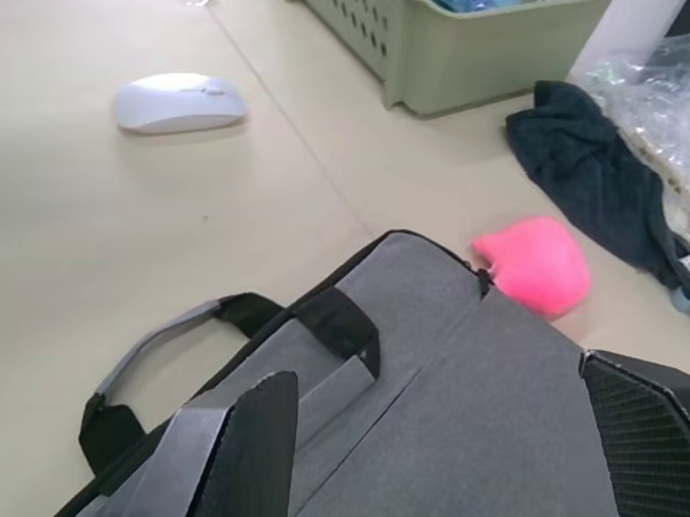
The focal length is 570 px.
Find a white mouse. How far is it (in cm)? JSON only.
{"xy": [169, 103], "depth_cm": 48.0}
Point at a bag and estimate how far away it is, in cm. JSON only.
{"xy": [435, 501], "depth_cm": 30.8}
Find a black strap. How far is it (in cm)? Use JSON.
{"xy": [112, 430], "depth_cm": 32.2}
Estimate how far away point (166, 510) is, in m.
0.061
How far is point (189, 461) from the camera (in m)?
0.067
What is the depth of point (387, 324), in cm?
35.4
